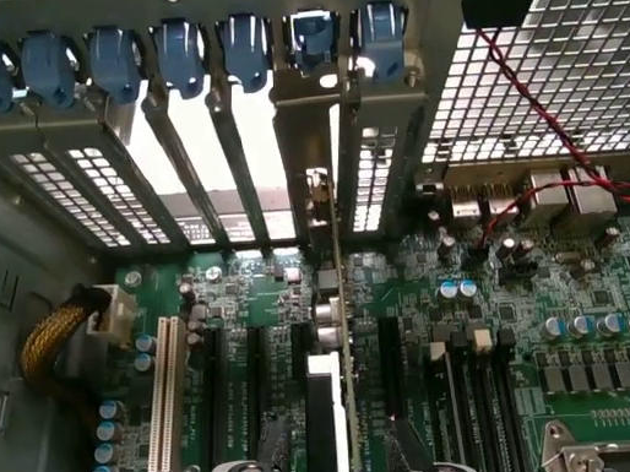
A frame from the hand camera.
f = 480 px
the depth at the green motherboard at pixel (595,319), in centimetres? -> 22.8 centimeters.
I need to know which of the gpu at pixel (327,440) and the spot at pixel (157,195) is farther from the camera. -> The spot at pixel (157,195).
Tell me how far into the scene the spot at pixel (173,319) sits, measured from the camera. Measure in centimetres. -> 22.0 centimeters.
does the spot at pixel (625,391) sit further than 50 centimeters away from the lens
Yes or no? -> No.
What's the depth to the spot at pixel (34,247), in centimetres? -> 19.1 centimeters.
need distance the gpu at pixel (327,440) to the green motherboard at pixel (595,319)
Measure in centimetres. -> 15.6 centimeters.
